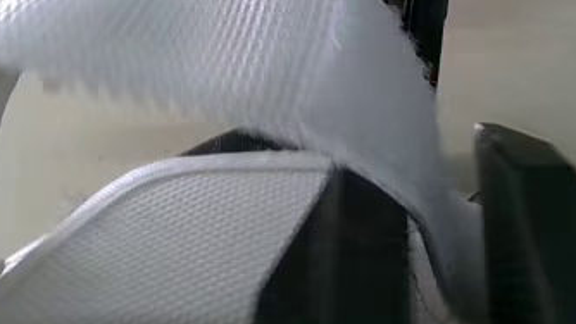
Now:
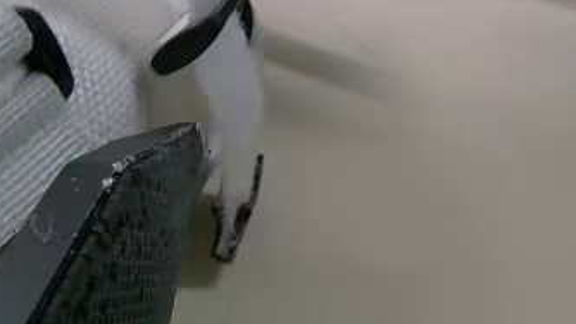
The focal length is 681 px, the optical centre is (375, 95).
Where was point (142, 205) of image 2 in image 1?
on the gripper
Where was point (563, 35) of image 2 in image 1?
out of view
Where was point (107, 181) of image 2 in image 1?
on the gripper
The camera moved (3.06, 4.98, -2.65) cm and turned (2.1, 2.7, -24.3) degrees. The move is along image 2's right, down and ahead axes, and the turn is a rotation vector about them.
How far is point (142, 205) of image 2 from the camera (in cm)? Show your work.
Same point in image 1: it moves with the camera, so can't triangulate
Estimated depth ≈ 7.7 cm
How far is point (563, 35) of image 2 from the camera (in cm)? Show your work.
Same point in image 1: out of view, so can't triangulate
Estimated depth ≈ 28.1 cm
